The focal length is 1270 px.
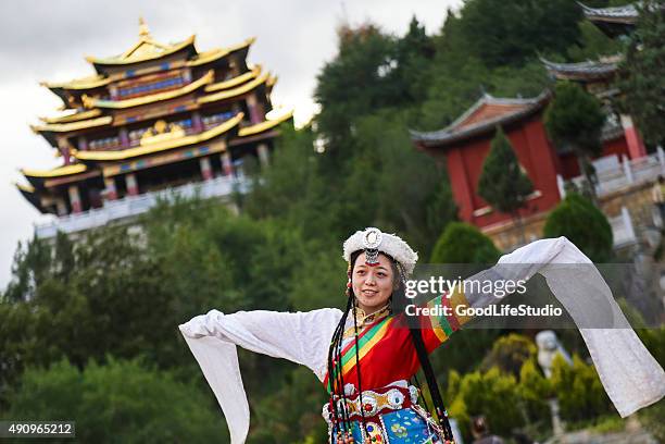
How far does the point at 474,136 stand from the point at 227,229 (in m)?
6.26

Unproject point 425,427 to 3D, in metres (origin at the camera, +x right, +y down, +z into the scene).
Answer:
(0.32, 0.71, 4.37)

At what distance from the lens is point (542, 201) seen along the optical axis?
85.3 ft

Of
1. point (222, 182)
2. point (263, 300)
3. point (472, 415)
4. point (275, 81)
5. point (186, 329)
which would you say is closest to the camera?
point (186, 329)

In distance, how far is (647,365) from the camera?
4.30 metres

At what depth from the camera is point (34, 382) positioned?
696 inches

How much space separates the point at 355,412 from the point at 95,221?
3403 cm

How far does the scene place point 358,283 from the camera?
14.9 ft

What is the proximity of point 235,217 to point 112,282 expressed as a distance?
794 centimetres

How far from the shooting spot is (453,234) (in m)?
20.1

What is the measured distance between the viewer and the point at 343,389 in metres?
4.45

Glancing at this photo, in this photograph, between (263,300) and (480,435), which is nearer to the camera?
(480,435)

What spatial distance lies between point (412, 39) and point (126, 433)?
77.6 feet

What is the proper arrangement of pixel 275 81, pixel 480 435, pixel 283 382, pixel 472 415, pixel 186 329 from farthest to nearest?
pixel 275 81 → pixel 283 382 → pixel 472 415 → pixel 480 435 → pixel 186 329

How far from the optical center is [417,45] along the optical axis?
38406mm

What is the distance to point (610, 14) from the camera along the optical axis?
69.5 feet

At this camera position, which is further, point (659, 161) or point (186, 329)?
point (659, 161)

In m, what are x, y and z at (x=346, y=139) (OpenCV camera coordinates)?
(0.37, -2.24, 34.59)

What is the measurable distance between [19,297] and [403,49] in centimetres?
1724

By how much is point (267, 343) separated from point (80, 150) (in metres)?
41.2

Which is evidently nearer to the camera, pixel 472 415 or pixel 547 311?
pixel 547 311

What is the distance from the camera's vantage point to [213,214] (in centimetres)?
3133

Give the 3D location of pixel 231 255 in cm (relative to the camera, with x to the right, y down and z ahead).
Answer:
(-229, 76, 2891)
